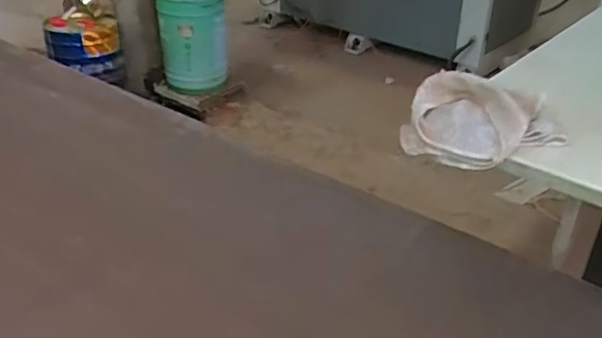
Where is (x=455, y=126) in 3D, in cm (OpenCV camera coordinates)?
(19.6, -5.4, 73.5)

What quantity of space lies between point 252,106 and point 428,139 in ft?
5.76

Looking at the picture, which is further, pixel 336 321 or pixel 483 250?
pixel 483 250

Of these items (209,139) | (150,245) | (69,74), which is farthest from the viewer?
(69,74)

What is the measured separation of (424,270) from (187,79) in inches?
70.98

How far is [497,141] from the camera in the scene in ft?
2.27

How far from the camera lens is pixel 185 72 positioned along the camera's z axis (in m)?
2.37

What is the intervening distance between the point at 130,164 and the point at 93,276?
28.7 cm

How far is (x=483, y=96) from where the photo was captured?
2.527 feet

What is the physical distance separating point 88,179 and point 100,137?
0.18 metres

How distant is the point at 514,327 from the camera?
23.88 inches

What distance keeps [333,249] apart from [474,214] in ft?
4.32

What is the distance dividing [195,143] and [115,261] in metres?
0.30

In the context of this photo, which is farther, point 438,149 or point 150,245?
point 150,245

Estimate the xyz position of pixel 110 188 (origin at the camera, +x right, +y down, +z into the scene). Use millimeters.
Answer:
(-299, 31, 908)

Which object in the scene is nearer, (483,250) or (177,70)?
(483,250)

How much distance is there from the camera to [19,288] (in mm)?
720

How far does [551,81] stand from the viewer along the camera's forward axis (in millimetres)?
883

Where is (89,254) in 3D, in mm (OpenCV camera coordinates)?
(-284, 115, 777)

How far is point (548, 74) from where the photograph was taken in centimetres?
89.2

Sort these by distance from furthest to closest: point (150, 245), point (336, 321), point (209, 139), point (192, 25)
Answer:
point (192, 25)
point (209, 139)
point (150, 245)
point (336, 321)

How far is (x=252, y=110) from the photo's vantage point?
2.42 meters

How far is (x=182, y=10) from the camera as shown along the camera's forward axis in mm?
2123
